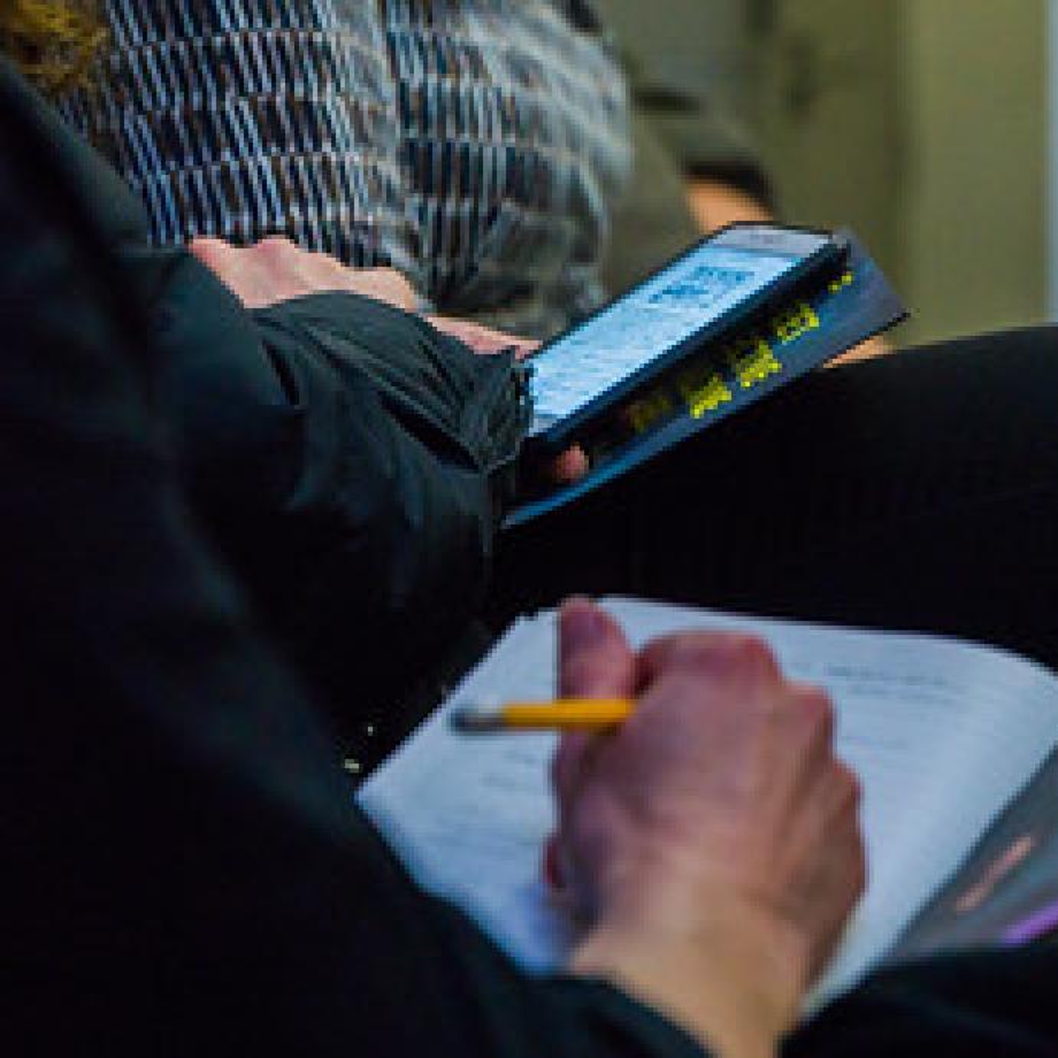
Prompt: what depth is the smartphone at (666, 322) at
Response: 1.313 meters

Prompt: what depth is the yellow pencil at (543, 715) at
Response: 0.941 meters

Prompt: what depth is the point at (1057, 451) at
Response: 1.287 meters

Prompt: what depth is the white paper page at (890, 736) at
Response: 1.061 meters

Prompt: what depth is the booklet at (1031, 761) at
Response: 1.088 meters

